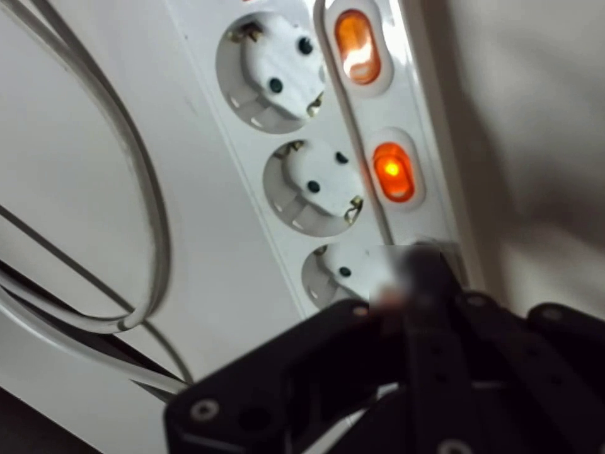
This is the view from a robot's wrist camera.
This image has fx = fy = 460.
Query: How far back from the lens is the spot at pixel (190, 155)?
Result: 23.3cm
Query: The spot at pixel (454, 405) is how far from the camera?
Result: 7.7cm
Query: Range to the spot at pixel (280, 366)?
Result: 9.8cm
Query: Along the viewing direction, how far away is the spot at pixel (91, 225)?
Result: 28.4cm
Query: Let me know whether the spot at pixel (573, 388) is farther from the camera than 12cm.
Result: no
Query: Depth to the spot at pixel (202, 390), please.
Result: 9.2cm
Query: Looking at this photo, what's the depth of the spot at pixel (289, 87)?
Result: 16.8cm
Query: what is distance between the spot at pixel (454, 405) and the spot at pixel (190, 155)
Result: 18.7cm
